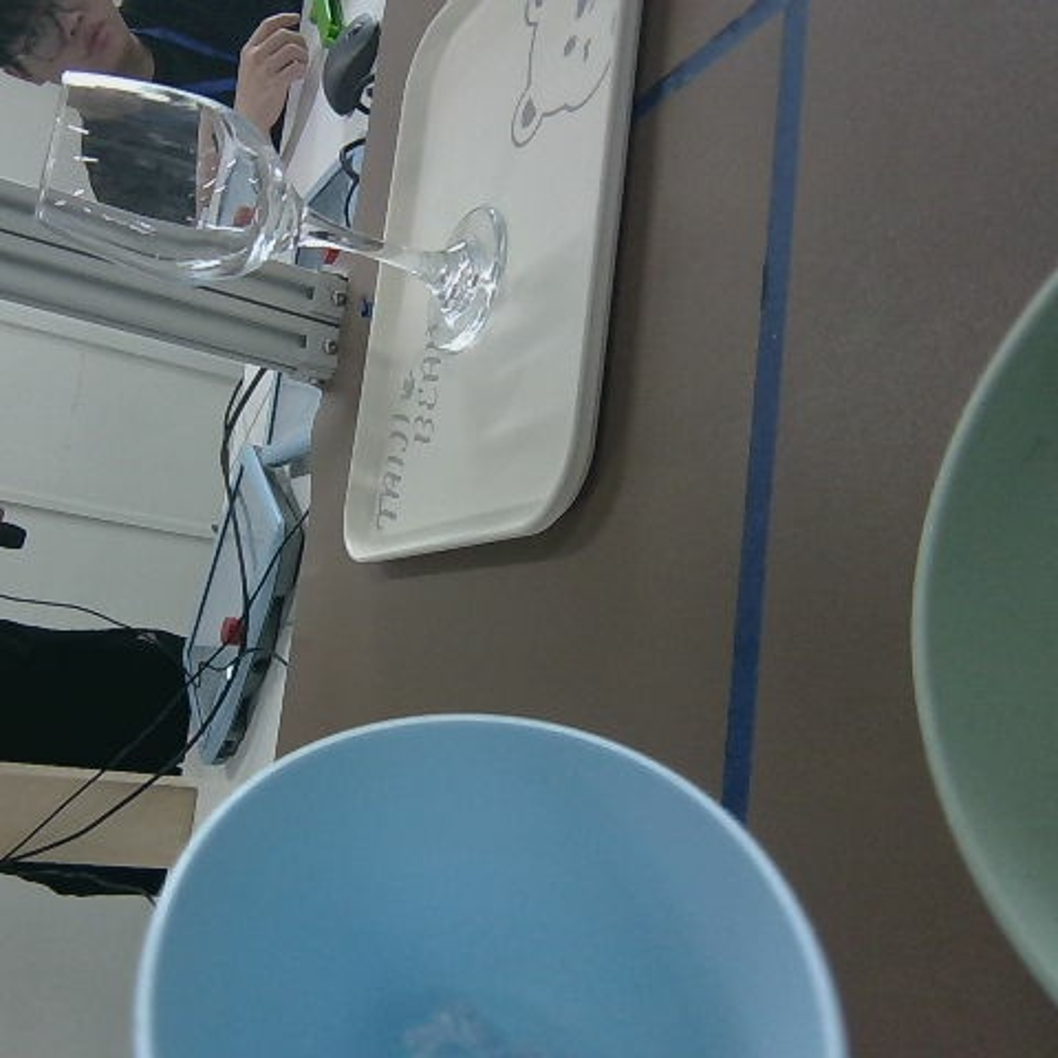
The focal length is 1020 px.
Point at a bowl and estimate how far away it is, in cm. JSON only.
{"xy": [428, 887], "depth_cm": 18.6}
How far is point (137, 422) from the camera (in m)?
2.543
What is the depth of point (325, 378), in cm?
64.7
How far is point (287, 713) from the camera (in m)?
0.626
